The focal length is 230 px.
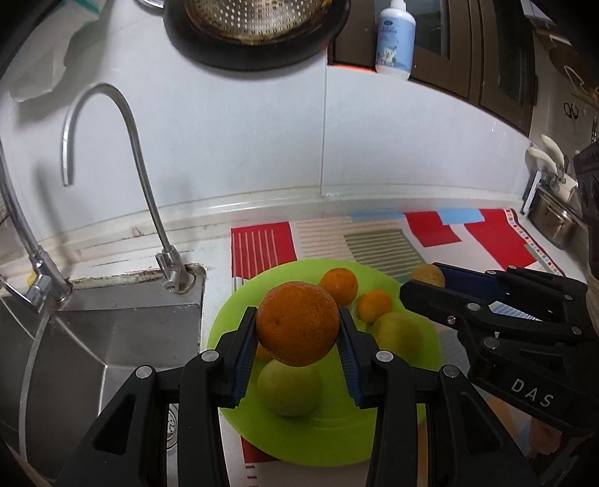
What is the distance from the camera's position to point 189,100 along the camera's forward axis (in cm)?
22.1

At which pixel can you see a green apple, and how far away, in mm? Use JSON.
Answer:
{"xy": [289, 387], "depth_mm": 138}

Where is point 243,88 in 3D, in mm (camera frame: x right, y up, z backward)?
(-67, 209, -229)

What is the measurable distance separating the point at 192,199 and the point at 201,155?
0.231 ft

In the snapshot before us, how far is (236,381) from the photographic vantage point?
0.225 ft

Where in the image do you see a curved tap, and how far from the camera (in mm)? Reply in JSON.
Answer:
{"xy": [149, 198], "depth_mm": 202}

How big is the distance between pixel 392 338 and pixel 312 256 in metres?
0.168

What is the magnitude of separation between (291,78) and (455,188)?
39.5 centimetres

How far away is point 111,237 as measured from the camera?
0.299m

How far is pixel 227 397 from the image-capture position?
0.063m

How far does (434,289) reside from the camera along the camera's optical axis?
0.106 m

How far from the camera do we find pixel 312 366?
15.8 cm

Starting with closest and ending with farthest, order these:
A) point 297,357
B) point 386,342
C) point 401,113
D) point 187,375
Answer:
point 187,375, point 297,357, point 386,342, point 401,113

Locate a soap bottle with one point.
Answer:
(394, 38)

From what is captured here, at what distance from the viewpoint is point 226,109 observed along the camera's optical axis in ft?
0.797

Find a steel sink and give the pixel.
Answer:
(93,348)

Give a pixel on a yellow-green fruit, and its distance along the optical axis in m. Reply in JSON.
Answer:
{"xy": [398, 331], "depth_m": 0.167}

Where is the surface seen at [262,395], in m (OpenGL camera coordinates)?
(-0.025, -0.100, -0.141)

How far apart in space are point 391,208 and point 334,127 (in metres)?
0.175

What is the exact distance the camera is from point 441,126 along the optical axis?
0.302 m

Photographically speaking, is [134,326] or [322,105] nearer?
[134,326]

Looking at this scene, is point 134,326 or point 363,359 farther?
point 134,326

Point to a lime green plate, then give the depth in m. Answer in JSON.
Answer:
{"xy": [330, 430], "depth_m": 0.139}
